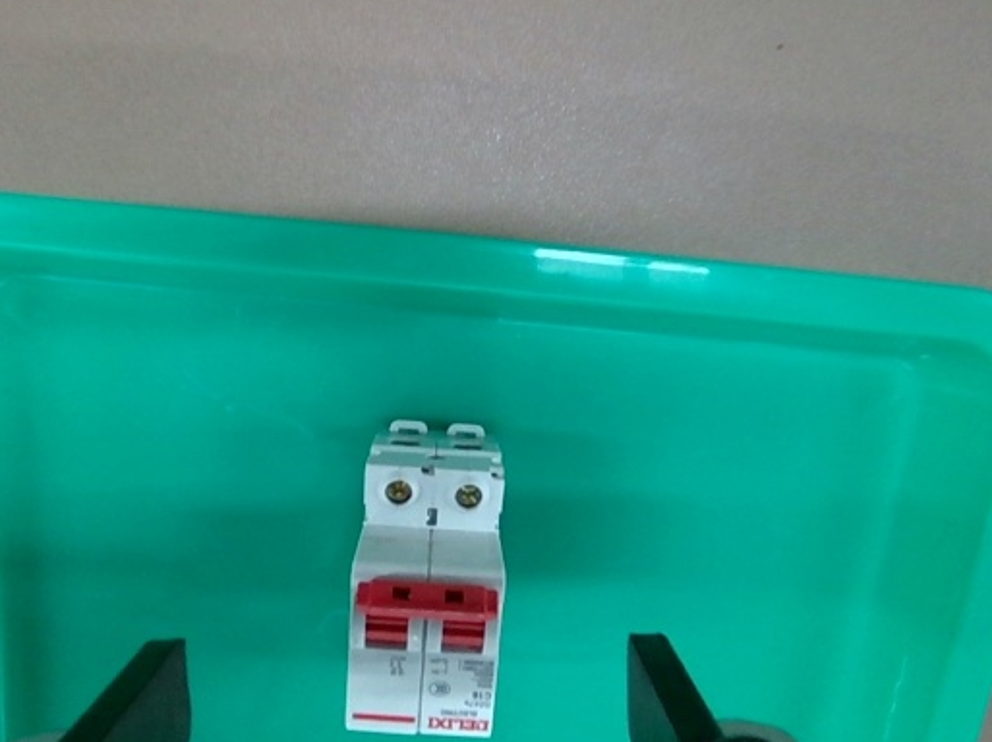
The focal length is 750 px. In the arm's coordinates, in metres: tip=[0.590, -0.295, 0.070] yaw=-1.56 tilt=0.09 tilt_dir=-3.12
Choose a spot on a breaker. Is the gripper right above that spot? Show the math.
Breaker: pixel (428, 590)
Going straight down, the gripper lands at: (409, 628)
Error right in the picture ≈ 0.004 m
Error up in the picture ≈ 0.011 m
Picture right, in the arm's axes = (cos(yaw), sin(yaw)) = (cos(-1.56), sin(-1.56)) = (0.011, -1.000)
Picture up, in the arm's axes = (-sin(yaw), cos(yaw)) = (1.000, 0.011)
Move = error right * picture right + error up * picture up = 0.004 * (0.011, -1.000) + 0.011 * (1.000, 0.011) = (0.011, -0.004) m
Target = tip + move = (0.590, -0.295) + (0.011, -0.004) = (0.601, -0.299) m
Length of the move = sqrt(0.011^2 + (-0.004)^2) = 0.012 m
Lined up (within 0.02 m)? 0.012 < 0.02, so yes
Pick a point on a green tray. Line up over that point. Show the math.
Green tray: pixel (799, 491)
Going straight down, the gripper lands at: (409, 628)
Error right in the picture ≈ 0.119 m
Error up in the picture ≈ 0.009 m
Picture right, in the arm's axes = (cos(yaw), sin(yaw)) = (cos(-1.56), sin(-1.56)) = (0.011, -1.000)
Picture up, in the arm's axes = (-sin(yaw), cos(yaw)) = (1.000, 0.011)
Move = error right * picture right + error up * picture up = 0.119 * (0.011, -1.000) + 0.009 * (1.000, 0.011) = (0.010, -0.119) m
Target = tip + move = (0.590, -0.295) + (0.010, -0.119) = (0.600, -0.414) m
Length of the move = sqrt(0.010^2 + (-0.119)^2) = 0.119 m
Lined up before moving (within 0.02 m)? 0.119 >= 0.02, so no
